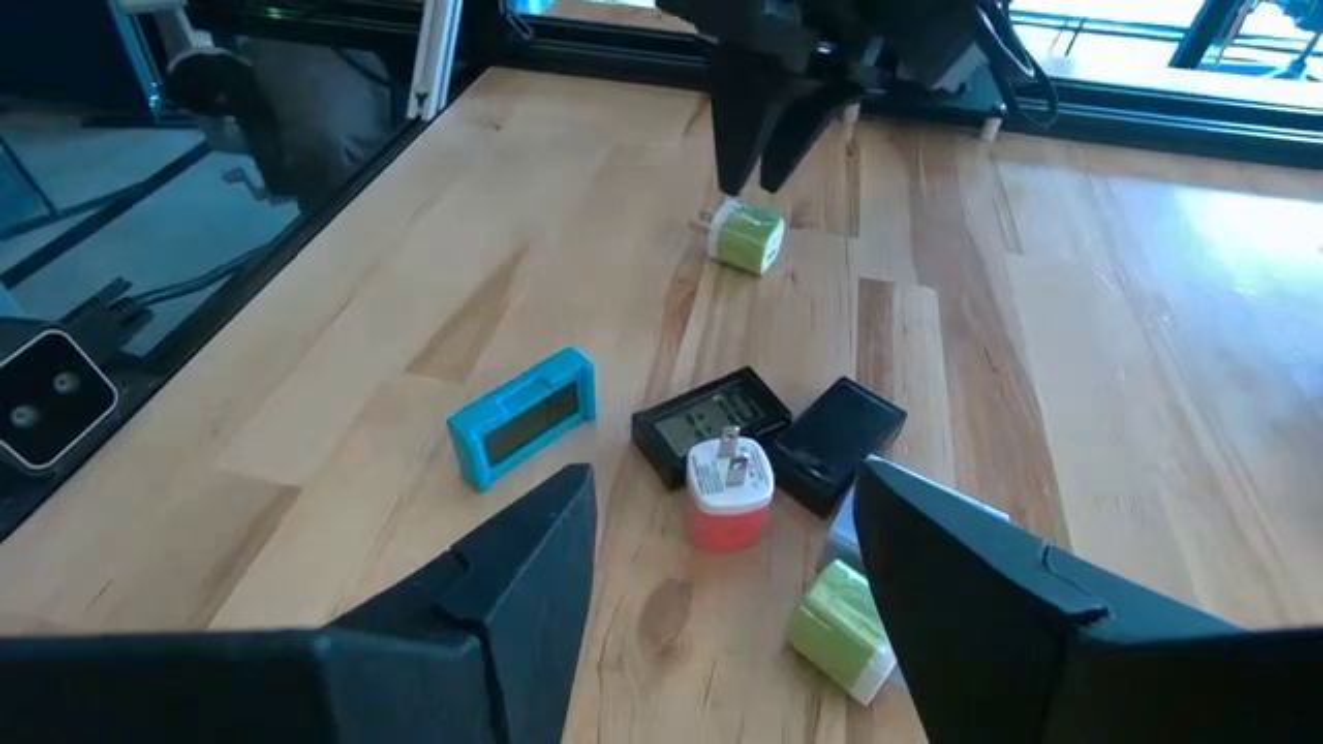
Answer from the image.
<question>Rotate the picture 270 degrees clockwise. Does the red plug end up below or above the teal block at (521, 416)?
[1] below [2] above</question>
<answer>[2]</answer>
<question>In image pixels, stepping by dx = x of the red plug minus x of the teal block at (521, 416) moves you which way, right or left?
[1] right [2] left</question>
<answer>[1]</answer>
